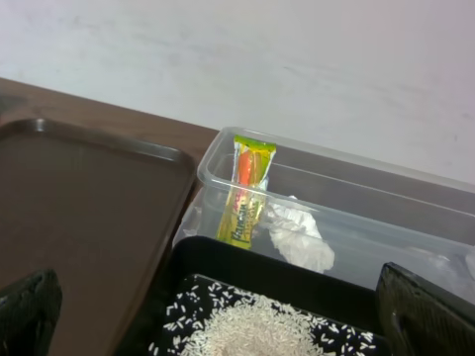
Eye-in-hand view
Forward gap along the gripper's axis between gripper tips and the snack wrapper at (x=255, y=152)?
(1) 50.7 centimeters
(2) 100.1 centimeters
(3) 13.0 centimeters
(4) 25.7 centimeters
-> 4
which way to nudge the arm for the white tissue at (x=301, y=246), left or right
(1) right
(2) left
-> 1
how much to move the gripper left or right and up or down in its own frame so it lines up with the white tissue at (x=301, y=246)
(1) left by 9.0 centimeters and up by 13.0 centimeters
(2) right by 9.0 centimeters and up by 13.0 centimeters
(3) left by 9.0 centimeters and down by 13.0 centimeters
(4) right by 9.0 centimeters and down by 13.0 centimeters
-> 4
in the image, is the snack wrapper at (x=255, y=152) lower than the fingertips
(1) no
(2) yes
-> 1
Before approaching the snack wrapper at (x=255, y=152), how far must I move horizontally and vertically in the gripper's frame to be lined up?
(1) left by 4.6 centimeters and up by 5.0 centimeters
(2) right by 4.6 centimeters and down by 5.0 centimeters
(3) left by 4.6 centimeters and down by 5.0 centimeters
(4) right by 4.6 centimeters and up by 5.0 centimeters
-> 2
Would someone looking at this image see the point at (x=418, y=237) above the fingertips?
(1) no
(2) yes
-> 2
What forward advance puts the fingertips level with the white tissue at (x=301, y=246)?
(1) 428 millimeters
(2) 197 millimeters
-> 2
